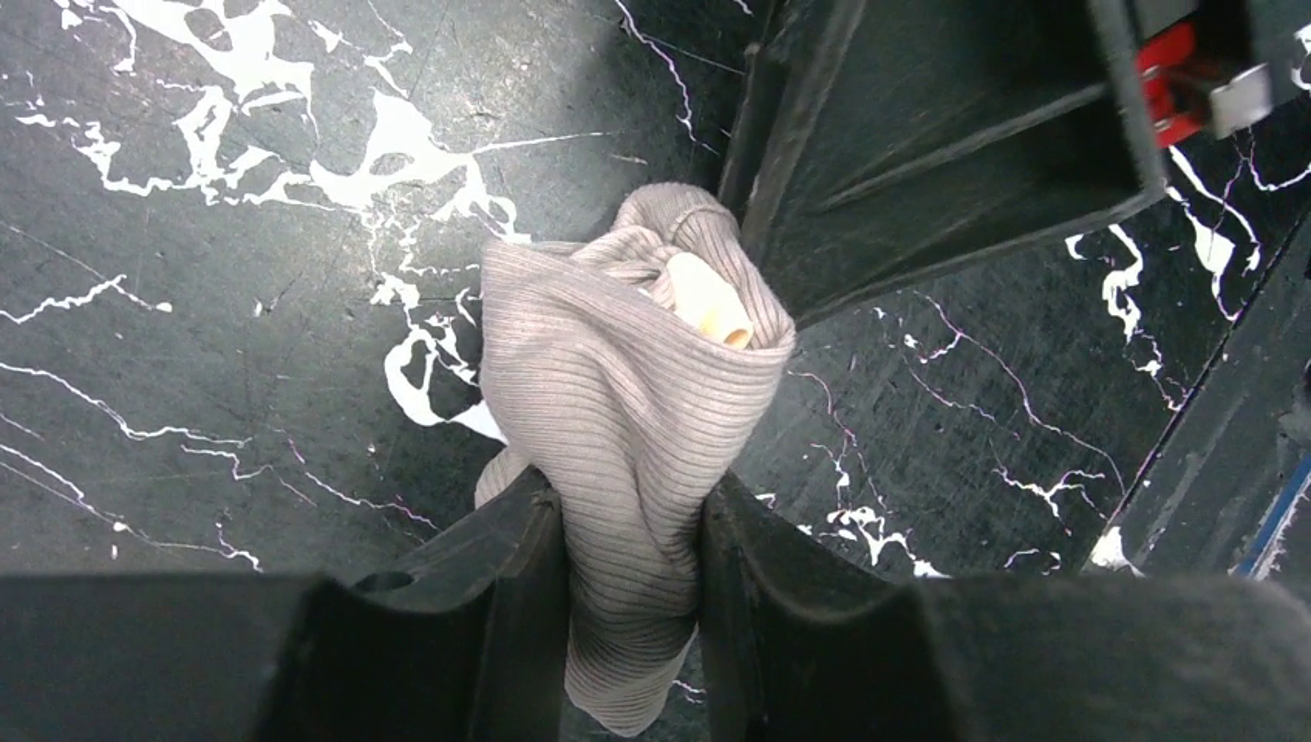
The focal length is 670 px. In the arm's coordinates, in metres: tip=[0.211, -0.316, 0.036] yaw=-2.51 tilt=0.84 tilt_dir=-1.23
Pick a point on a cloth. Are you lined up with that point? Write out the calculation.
Cloth: at (625, 401)
Spot straight below the gripper: (632, 456)
Error right in the image ≈ -0.011 m
Error up in the image ≈ 0.017 m
Image right, in the arm's axes = (cos(yaw), sin(yaw)) = (cos(-2.51), sin(-2.51)) = (-0.807, -0.590)
Image up, in the arm's axes = (-sin(yaw), cos(yaw)) = (0.590, -0.807)
Move = error right × image right + error up × image up = -0.011 × (-0.807, -0.590) + 0.017 × (0.590, -0.807) = (0.019, -0.007) m
Goal = tip + move = (0.211, -0.316) + (0.019, -0.007) = (0.230, -0.323) m
Distance to move = √(0.019² + (-0.007)²) = 0.02025 m
Lined up (within 0.02 m)? 0.02025 ≥ 0.02, so no
